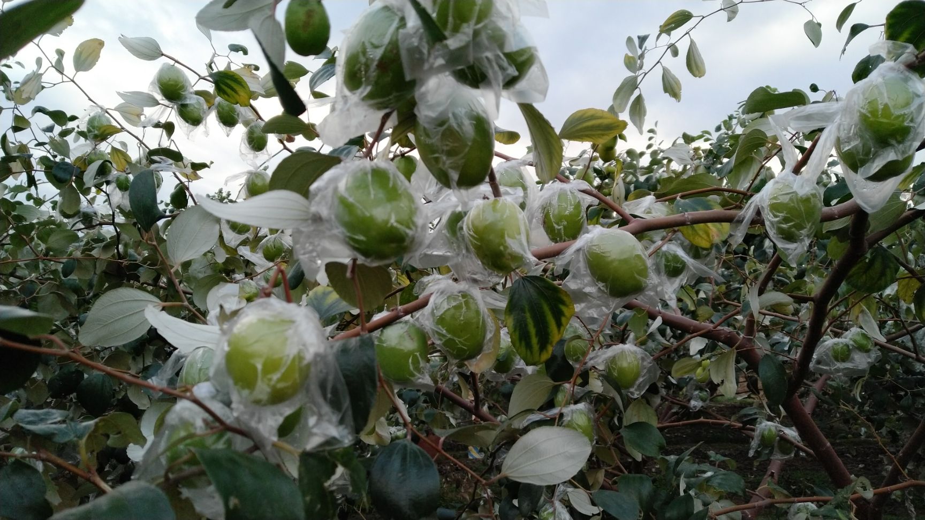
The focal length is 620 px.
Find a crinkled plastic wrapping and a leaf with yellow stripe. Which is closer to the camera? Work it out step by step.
Crinkled plastic wrapping: pixel (282, 376), depth: about 33.8 cm
Leaf with yellow stripe: pixel (537, 316), depth: about 51.2 cm
Compare the depths: 33.8 < 51.2
Closer: crinkled plastic wrapping
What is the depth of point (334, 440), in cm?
36.6
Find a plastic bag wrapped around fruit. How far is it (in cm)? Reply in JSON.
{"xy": [361, 216], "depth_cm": 36.8}
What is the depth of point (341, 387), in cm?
37.5
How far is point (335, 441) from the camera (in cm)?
36.6
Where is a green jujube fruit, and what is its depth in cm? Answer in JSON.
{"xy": [377, 213], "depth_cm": 37.1}
